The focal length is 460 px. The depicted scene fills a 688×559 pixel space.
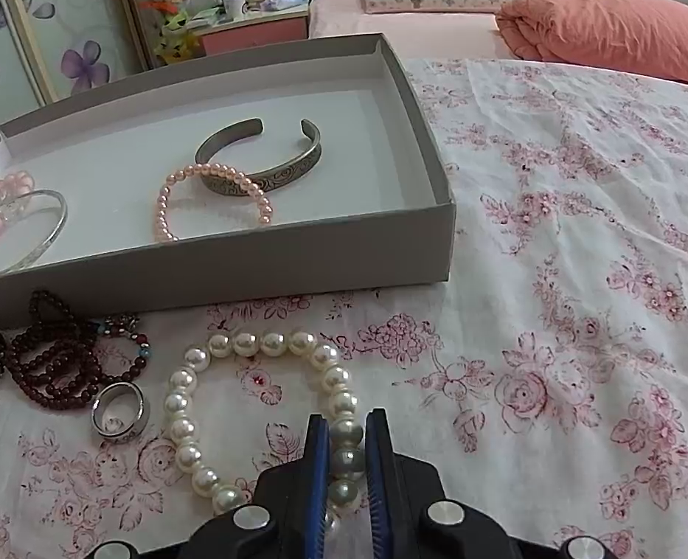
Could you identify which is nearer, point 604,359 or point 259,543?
point 259,543

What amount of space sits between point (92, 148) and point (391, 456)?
0.297 meters

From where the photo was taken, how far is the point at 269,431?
0.129m

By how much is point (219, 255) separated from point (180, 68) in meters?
0.219

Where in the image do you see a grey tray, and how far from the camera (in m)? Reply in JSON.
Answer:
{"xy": [172, 286], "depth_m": 0.152}

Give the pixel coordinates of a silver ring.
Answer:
(118,413)

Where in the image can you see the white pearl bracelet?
(201, 397)

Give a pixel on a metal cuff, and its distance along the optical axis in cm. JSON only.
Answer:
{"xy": [260, 153], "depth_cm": 23.7}

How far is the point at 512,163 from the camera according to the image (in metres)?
0.214

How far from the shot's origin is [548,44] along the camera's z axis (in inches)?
35.64

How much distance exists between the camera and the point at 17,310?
157 millimetres

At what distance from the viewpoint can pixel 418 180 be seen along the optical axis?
18.9 cm

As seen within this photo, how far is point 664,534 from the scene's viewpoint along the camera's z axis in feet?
0.292

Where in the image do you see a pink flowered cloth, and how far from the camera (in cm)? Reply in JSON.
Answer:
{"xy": [644, 352], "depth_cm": 13.2}

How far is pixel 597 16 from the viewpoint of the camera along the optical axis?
812 millimetres

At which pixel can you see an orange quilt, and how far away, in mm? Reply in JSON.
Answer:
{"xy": [629, 28], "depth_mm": 789}

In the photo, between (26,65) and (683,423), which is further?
(26,65)

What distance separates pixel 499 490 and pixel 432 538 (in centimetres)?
5.2

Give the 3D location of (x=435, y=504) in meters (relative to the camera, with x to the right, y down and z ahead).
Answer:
(0.016, 0.039, 0.072)

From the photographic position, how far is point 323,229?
139 millimetres

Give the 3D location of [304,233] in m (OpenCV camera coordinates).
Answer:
(-0.012, -0.014, 0.139)

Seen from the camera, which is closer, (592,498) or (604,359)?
(592,498)

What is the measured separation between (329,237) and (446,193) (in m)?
0.041
